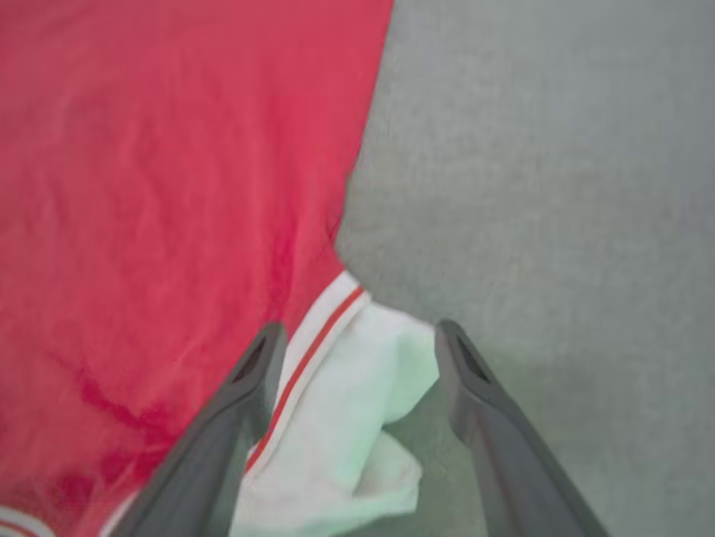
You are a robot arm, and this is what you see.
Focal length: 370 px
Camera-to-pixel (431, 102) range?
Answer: The camera is 22.0 cm from pixel (431, 102).
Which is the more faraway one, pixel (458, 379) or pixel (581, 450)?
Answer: pixel (581, 450)
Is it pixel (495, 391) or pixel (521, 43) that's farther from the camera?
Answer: Looks like pixel (521, 43).
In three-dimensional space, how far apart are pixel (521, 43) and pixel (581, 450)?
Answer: About 24.4 cm, straight-line.
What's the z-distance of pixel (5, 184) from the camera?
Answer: I'd estimate 20.3 cm.
